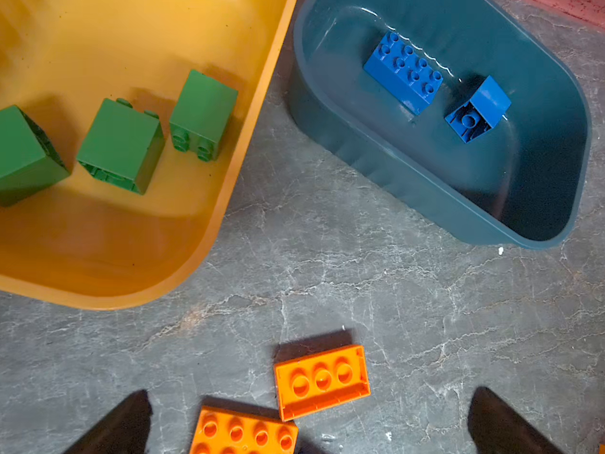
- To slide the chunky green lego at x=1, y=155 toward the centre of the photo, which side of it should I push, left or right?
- Left
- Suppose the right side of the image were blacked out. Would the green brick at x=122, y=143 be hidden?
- No
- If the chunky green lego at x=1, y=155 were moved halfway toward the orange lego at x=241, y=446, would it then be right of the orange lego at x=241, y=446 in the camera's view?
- No
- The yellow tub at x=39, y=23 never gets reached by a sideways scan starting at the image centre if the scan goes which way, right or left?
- Right
